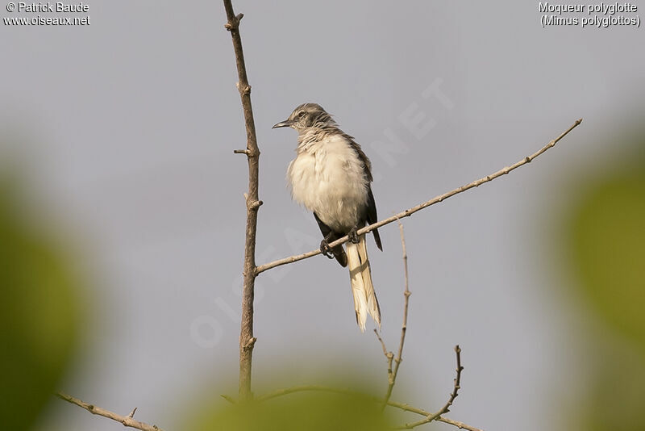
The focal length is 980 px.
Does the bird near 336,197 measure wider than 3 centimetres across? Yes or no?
Yes
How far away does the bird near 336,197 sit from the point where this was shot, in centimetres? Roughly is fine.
91
